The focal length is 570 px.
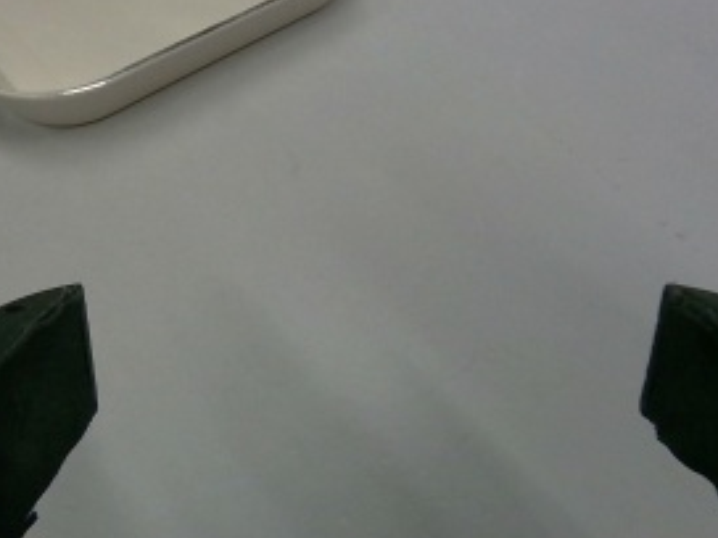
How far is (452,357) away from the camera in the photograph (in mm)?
149

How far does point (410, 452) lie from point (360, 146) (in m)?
0.096

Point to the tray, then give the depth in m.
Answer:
(151,72), 0.171 m

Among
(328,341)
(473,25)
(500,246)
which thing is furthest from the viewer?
(473,25)

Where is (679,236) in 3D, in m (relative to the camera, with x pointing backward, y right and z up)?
(-0.180, 0.096, 0.010)

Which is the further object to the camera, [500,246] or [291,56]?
[291,56]

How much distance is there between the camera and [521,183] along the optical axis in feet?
0.602

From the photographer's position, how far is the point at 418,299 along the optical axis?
15.7cm

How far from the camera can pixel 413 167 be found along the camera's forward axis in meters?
0.181

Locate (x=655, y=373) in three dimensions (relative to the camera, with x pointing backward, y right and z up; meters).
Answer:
(-0.088, 0.044, -0.015)

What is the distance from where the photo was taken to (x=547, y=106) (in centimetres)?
20.4

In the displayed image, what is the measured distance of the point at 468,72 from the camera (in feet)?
0.686

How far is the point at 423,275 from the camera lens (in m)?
0.161

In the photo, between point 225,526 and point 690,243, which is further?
point 690,243

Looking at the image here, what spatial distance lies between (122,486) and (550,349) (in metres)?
0.110

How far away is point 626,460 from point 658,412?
0.198 feet

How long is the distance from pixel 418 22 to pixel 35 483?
20.4 centimetres

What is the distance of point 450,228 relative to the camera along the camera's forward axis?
171 millimetres
